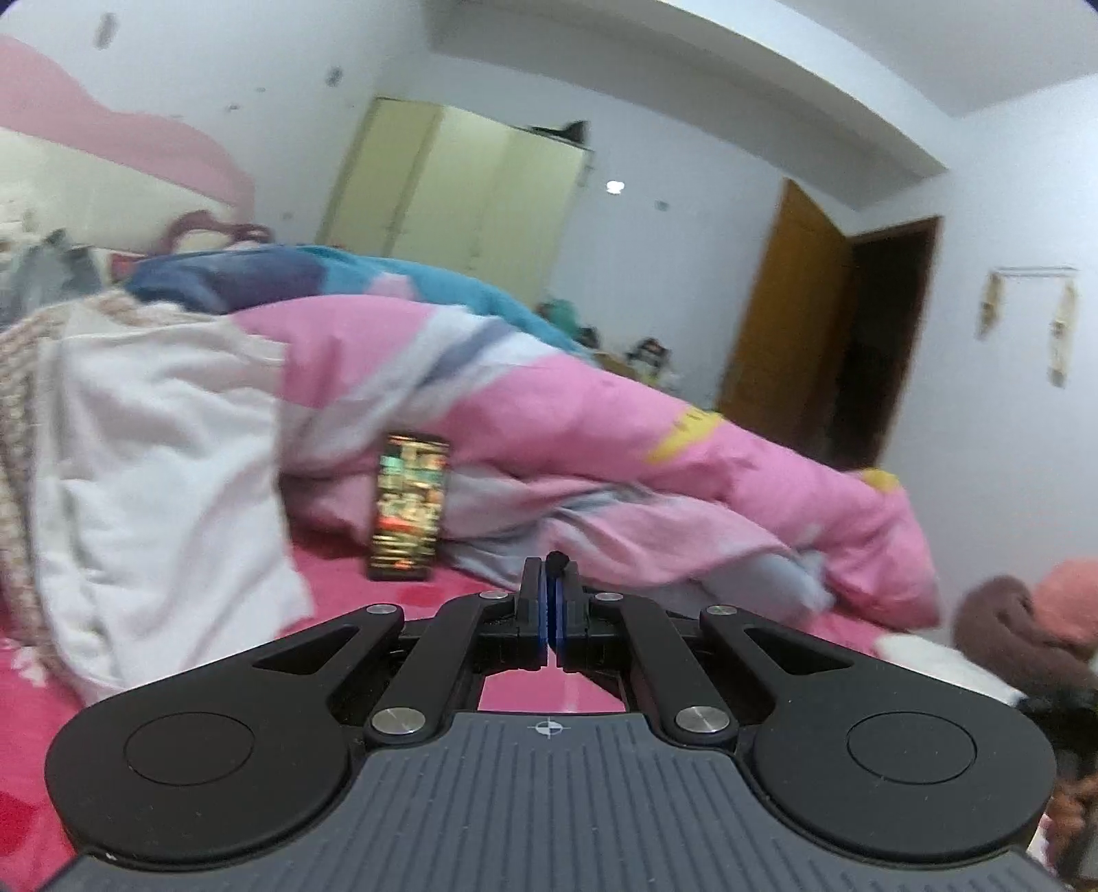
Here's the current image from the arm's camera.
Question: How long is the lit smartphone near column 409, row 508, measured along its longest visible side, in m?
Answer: 0.149m.

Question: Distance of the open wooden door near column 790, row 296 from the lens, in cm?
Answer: 226.2cm.

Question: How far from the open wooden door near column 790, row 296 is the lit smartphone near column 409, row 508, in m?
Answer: 2.348m.

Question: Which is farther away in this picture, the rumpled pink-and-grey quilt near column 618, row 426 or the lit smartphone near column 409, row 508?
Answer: The rumpled pink-and-grey quilt.

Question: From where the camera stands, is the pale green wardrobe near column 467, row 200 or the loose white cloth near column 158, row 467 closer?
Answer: The loose white cloth.

